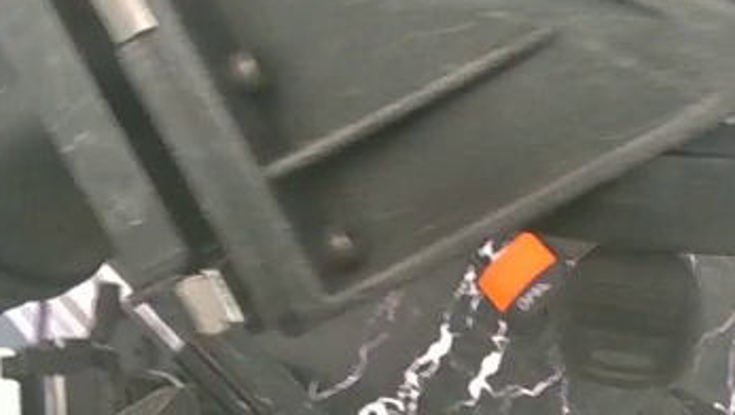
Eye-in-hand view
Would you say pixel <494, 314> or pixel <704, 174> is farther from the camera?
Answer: pixel <494, 314>
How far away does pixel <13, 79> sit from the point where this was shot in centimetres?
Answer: 15.3 cm
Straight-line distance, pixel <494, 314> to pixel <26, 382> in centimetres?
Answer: 25.9 cm
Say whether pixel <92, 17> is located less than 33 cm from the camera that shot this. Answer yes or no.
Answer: yes
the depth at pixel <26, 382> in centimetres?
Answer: 49.3 cm
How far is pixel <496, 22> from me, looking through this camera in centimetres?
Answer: 13.9 cm
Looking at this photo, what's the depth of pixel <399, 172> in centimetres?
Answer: 14.5 cm
